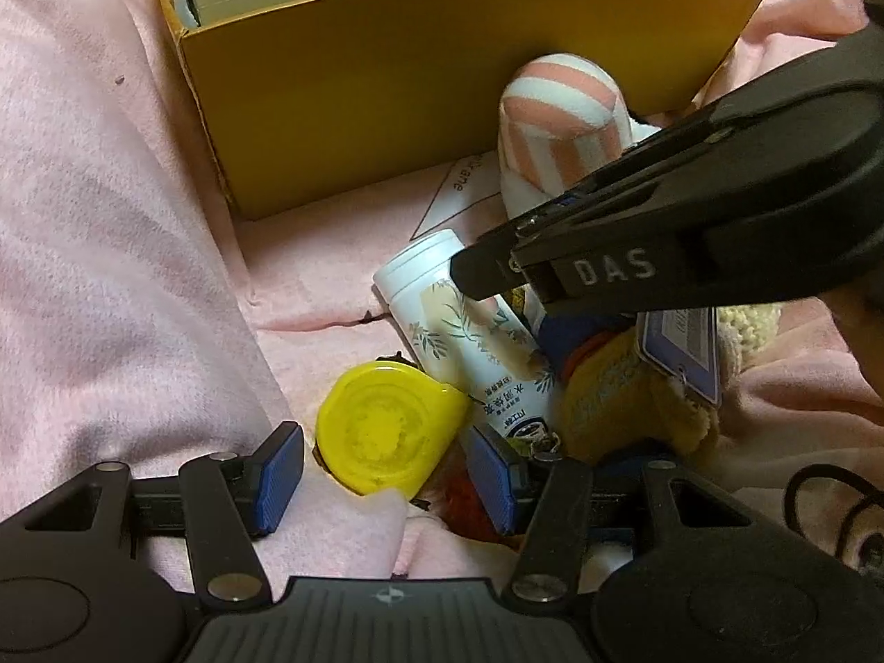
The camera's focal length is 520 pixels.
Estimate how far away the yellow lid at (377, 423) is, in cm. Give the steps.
Physical span ≈ 4.5 cm
Endpoints: (328, 394), (438, 460)
Span in pixels = √((438 - 328)² + (460 - 394)²) = 128 px
Distance = focal length · physical span / span in pixels = 520 · 4.5 / 128 = 18.3 cm
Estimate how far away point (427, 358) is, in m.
0.20
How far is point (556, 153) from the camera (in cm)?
17.1
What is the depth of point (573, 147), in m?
0.17
